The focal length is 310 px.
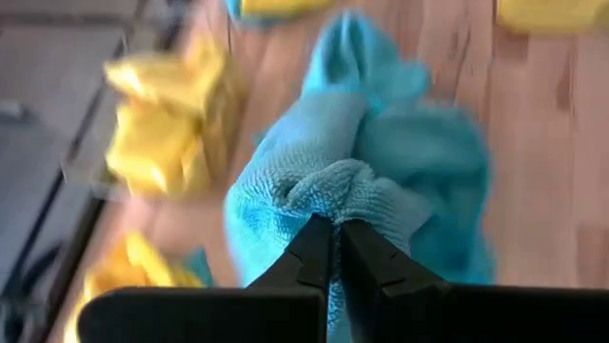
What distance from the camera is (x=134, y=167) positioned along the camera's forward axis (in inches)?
13.87

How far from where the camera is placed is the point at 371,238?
0.270 ft

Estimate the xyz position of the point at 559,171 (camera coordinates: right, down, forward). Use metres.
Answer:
(0.278, -0.004, 0.334)

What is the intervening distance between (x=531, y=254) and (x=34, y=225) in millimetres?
2109

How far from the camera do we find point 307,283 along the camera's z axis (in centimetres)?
6.0

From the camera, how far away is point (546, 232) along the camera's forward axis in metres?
0.318

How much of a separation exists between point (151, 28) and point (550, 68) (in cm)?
61.3

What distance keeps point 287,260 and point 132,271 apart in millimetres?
363

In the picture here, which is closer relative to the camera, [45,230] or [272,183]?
[272,183]

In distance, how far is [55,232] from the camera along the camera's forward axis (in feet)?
5.062

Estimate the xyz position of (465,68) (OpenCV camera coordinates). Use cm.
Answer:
(20.8, -13.9, 40.0)

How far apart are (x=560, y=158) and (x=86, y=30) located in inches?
104.08

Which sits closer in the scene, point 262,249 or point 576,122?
point 262,249

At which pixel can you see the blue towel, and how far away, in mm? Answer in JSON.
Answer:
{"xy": [343, 180], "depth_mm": 108}

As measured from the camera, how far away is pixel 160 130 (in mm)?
359

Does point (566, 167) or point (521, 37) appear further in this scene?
point (521, 37)

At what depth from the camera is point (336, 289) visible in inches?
3.78

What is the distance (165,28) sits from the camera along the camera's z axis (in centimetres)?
54.0
